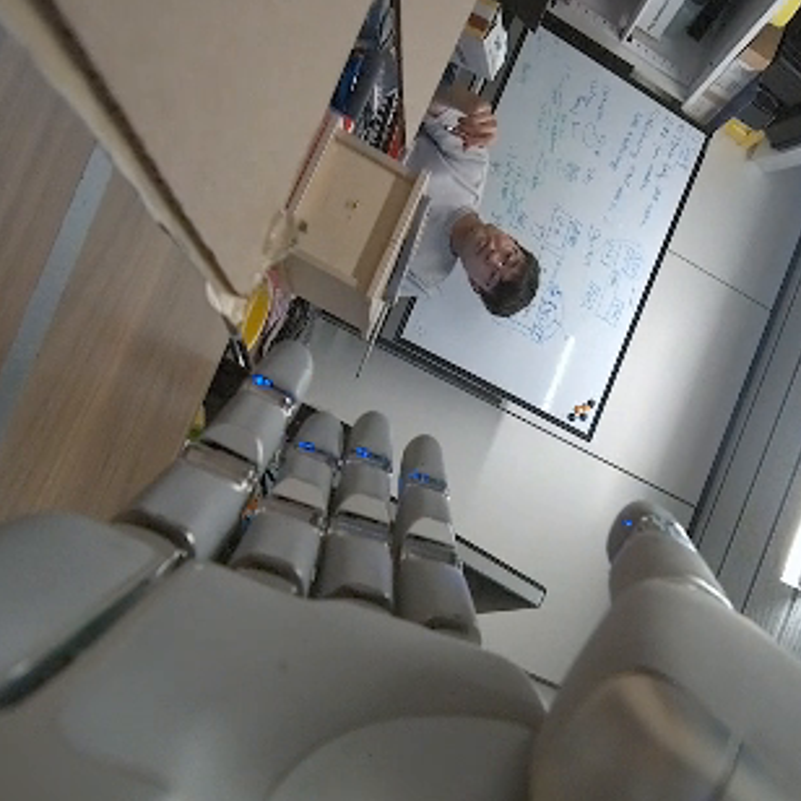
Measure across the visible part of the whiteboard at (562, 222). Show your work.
Real span: about 114.3 cm
Edges: (494, 386), (623, 79)
Span in pixels = sqrt((623 - 494)^2 + (386 - 79)^2) = 333 px
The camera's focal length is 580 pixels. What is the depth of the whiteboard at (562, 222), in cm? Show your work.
Depth = focal length * real span / span in pixels = 580 * 114.3 / 333 = 199.1 cm
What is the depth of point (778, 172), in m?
2.430
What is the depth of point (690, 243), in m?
2.373
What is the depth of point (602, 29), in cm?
210.4
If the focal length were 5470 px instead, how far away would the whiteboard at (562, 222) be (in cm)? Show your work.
Depth = focal length * real span / span in pixels = 5470 * 114.3 / 333 = 1877.5 cm
